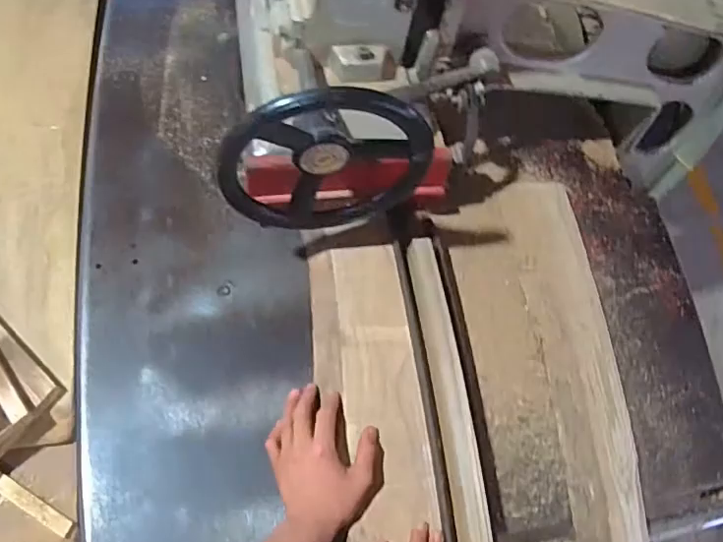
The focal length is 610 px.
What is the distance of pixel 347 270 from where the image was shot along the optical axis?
0.75 metres

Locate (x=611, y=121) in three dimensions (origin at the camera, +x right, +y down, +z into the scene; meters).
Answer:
(0.446, -0.280, 0.997)

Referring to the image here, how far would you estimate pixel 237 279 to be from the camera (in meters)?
0.75

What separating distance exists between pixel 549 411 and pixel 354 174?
0.39m

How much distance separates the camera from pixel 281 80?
2.345 ft

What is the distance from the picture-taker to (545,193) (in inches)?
34.55

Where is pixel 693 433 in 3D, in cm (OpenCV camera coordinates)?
(48.9, 20.9, 75.9)

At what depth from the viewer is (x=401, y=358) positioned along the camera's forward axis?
2.319 feet

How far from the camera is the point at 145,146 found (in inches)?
33.02

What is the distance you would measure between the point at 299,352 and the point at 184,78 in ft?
1.65

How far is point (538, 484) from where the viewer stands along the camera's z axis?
68.5cm

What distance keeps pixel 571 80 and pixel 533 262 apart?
11.19 inches

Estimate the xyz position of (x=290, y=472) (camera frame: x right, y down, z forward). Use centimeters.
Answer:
(-7.4, 21.3, 61.4)

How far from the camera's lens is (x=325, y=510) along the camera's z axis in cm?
58.1

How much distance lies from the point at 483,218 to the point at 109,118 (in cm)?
58.0

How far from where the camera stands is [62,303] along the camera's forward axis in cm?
71.3

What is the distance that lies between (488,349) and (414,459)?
0.19m

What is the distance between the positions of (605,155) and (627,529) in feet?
2.01
